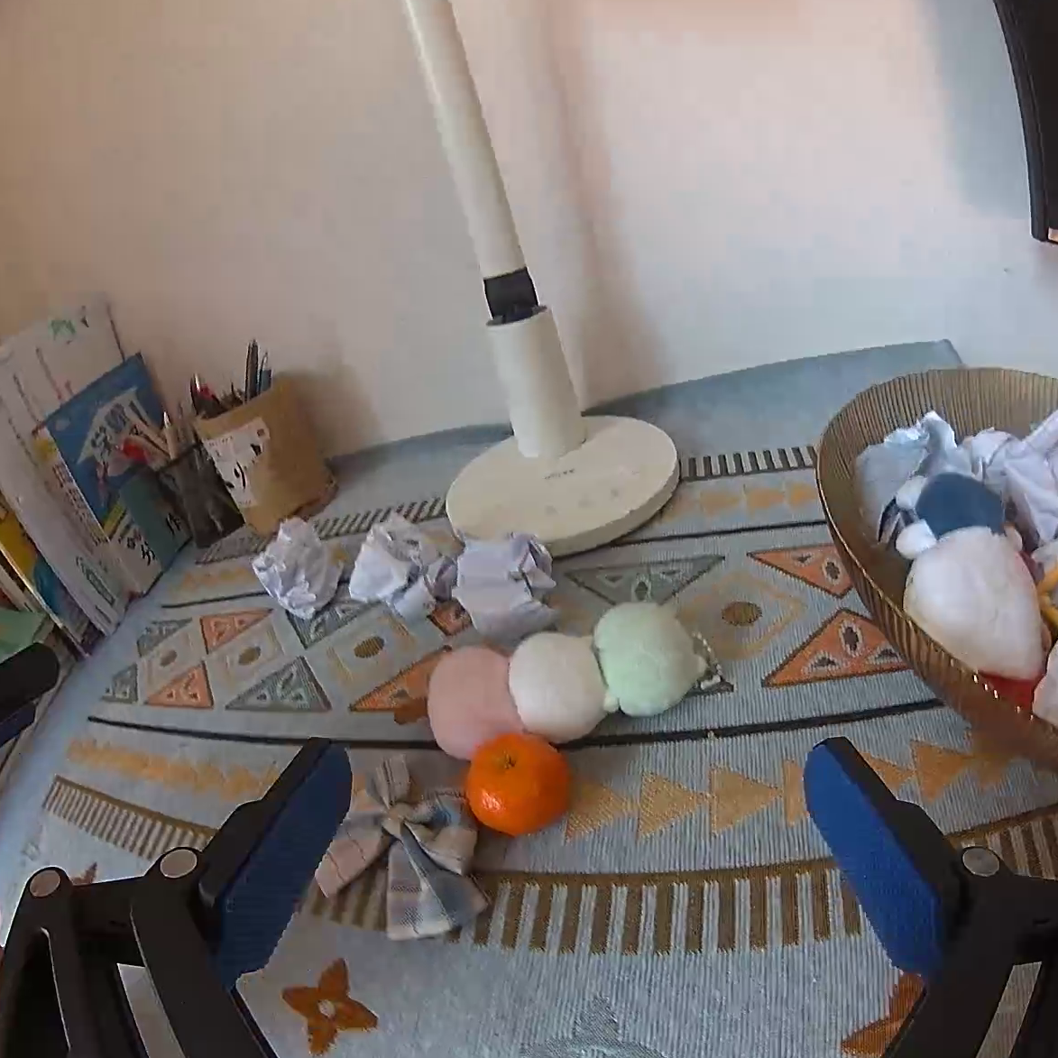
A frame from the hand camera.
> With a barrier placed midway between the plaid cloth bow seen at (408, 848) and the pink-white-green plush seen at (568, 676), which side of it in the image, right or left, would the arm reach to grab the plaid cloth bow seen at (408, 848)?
left
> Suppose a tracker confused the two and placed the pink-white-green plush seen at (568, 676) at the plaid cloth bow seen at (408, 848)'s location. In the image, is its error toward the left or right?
left
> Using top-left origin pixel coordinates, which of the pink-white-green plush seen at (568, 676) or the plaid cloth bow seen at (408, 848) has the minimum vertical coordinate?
the pink-white-green plush
